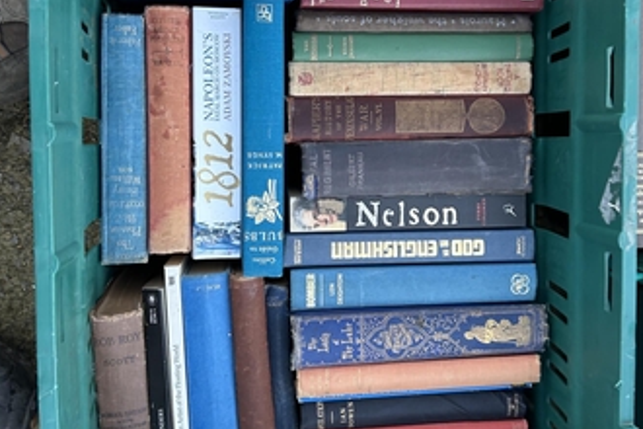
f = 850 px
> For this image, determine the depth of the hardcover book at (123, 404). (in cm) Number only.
67.7
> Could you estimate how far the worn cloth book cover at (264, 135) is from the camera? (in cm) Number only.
68.1
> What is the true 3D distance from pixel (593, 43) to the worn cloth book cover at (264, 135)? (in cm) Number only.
26.8
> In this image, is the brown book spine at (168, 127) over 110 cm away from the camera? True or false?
false
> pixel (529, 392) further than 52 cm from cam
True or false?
true
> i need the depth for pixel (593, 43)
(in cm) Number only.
66.1
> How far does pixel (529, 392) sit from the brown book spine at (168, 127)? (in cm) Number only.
39.1
